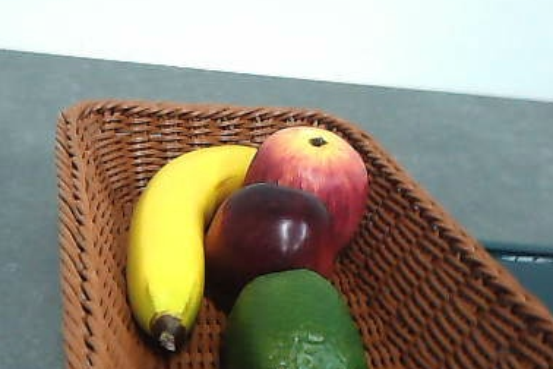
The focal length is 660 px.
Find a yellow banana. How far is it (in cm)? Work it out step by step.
Position in the image: (173, 237)
Endpoints: (131, 221), (203, 246)
Size in pixels = √((203 - 131)² + (246 - 221)²) = 76 px
True size ≈ 4.0 cm
Distance = focal length × true size / size in pixels = 660 × 4.0 / 76 = 34.7 cm
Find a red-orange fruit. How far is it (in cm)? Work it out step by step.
Position in the image: (310, 172)
Endpoints: (266, 138), (361, 216)
Size in pixels = √((361 - 266)² + (216 - 138)²) = 123 px
True size ≈ 6.9 cm
Distance = focal length × true size / size in pixels = 660 × 6.9 / 123 = 37.0 cm
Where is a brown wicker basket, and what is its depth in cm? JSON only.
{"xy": [449, 333], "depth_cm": 31.2}
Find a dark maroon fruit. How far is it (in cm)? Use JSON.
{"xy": [269, 232], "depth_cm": 31.4}
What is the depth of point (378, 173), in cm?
39.9
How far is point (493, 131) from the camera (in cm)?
68.4
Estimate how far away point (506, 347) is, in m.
0.284
